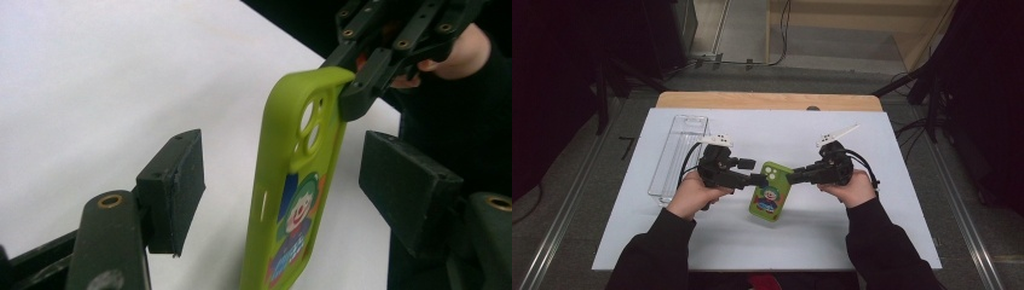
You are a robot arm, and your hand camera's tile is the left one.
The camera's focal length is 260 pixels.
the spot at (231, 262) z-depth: 20.9 cm
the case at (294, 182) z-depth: 12.8 cm
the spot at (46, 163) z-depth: 19.6 cm
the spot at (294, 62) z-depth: 44.2 cm
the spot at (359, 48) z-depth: 17.4 cm
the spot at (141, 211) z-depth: 7.2 cm
